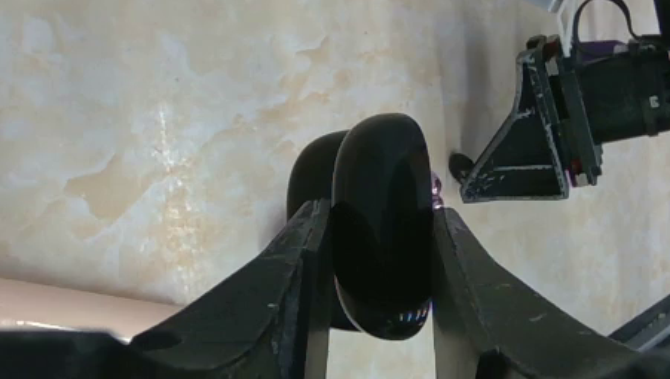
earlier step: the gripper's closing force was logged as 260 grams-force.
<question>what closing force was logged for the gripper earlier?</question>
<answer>it was logged as 260 grams-force.</answer>
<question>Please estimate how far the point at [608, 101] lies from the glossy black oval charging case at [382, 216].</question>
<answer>12.3 inches.</answer>
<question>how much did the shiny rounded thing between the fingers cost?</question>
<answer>can't tell from the photo</answer>
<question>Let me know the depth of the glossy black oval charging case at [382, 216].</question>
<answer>5.5 inches.</answer>
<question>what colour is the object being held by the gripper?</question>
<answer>it's black.</answer>
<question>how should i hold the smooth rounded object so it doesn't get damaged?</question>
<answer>grip it gently but firmly by its sides, since a smooth surface can slip or scratch.</answer>
